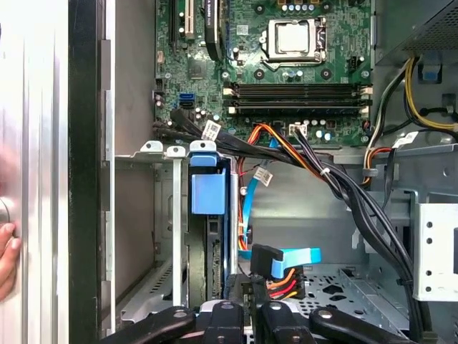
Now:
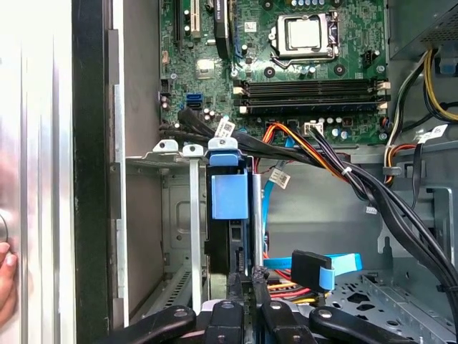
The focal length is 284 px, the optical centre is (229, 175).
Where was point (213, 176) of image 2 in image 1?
[193, 175]
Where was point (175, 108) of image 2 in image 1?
[169, 106]
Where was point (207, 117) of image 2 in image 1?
[198, 116]
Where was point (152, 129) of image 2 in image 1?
[145, 126]
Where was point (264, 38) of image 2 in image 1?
[255, 41]
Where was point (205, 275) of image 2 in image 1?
[184, 263]
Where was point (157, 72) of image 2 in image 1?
[153, 71]
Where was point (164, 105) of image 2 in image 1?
[158, 103]
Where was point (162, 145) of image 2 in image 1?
[148, 146]
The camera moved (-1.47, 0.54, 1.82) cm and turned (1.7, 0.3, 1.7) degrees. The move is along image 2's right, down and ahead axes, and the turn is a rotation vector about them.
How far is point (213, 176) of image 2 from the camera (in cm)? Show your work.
Same point in image 1: (193, 175)
Lens distortion: small
Without the rotation = (193, 175) rotated by (-1.7, -0.3, -1.7) degrees = (192, 185)
Disparity in x = 192 − 213 = -21 px
Pixels from centre = 192 − 229 = -37 px
Depth = (focal length × move right − pixels from centre × move ahead) ÷ disparity = (284 × (-1.47) − (-37) × 1.82) ÷ (-21) = (-417.48 − (-67.34)) ÷ (-21) = -350.14 ÷ (-21) = 16.7 cm
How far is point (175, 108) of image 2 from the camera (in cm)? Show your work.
Same point in image 1: (169, 106)
Lens distortion: small
Without the rotation = (169, 106) rotated by (-1.7, -0.3, -1.7) degrees = (166, 117)
Disparity in x = 166 − 175 = -9 px, too small to triangulate
Depth ≈ 30.9 cm
